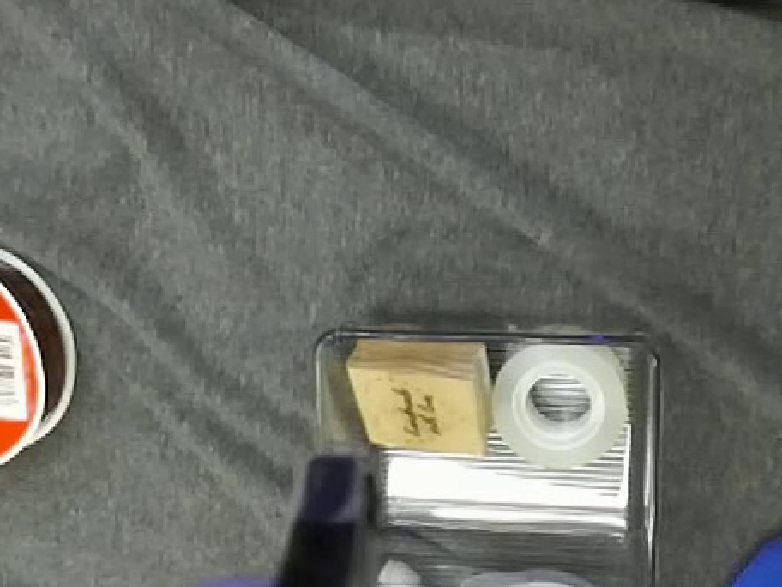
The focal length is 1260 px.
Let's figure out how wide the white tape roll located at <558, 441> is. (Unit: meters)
~0.053 m
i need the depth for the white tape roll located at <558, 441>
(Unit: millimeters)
~511 mm
